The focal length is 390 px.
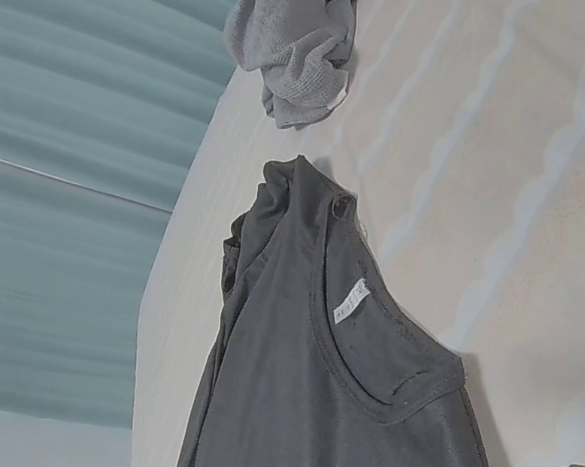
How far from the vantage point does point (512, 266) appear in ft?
0.514

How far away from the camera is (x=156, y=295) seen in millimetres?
1182

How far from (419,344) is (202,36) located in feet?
5.158

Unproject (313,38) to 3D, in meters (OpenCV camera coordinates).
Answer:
(0.016, -0.201, 0.388)

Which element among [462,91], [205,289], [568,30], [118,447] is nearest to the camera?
[568,30]

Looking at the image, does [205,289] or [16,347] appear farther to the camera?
[16,347]

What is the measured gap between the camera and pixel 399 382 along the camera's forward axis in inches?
7.54

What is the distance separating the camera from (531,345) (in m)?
0.135

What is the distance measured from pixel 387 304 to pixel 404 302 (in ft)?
0.035

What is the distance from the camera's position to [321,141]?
1.285 feet

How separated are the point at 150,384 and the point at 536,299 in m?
0.967

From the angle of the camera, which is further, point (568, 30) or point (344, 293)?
point (344, 293)

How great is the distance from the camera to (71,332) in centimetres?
199.6

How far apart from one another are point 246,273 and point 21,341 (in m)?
2.162

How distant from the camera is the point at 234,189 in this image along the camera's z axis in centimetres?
65.3

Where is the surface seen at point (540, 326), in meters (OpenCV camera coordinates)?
(0.100, 0.037, 0.135)

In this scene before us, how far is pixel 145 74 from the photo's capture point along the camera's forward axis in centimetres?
148.7

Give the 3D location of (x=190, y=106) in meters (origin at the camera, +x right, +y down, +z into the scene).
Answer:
(-0.423, -0.515, 1.591)

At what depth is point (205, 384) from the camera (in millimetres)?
466

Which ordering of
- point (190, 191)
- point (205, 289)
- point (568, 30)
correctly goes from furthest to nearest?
1. point (190, 191)
2. point (205, 289)
3. point (568, 30)

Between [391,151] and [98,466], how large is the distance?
2.743 m

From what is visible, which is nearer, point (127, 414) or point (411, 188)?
point (411, 188)

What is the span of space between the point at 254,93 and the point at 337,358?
64.3cm
